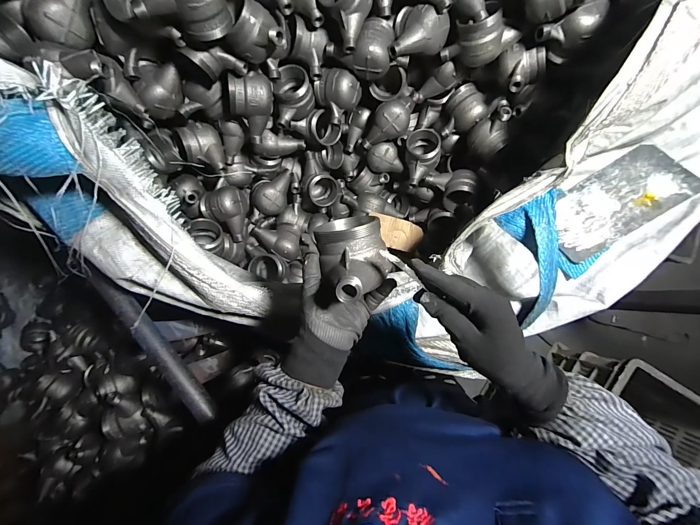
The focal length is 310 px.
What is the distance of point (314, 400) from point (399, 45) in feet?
2.019

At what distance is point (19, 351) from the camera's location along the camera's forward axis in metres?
1.084

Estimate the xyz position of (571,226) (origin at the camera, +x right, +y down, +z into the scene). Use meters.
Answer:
(0.394, -0.063, 0.559)

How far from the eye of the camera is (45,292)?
110.9 cm

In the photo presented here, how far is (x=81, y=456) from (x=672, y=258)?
1.835 meters

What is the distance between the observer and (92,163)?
0.364 meters

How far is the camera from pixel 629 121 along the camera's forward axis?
0.474 metres

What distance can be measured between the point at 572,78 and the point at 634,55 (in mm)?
209

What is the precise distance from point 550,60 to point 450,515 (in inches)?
29.61

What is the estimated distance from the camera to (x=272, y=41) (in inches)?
20.17

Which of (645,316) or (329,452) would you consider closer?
(329,452)

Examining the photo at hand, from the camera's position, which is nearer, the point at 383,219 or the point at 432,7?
the point at 432,7

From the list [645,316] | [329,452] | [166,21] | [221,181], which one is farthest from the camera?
[645,316]

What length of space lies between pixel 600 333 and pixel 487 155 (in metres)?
1.023

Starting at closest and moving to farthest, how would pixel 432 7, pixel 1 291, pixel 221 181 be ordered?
pixel 432 7, pixel 221 181, pixel 1 291

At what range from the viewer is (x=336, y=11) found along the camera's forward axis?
565 millimetres

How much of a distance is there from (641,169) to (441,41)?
42.8 centimetres

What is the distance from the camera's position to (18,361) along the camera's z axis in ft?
3.456

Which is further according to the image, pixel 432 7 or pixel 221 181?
pixel 221 181

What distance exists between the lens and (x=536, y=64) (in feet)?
1.932

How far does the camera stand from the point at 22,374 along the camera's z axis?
3.295 ft

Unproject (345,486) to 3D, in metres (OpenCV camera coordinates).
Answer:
(-0.003, 0.162, 0.227)

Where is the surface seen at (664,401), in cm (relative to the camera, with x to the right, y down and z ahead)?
(80.9, 35.9, 81.0)
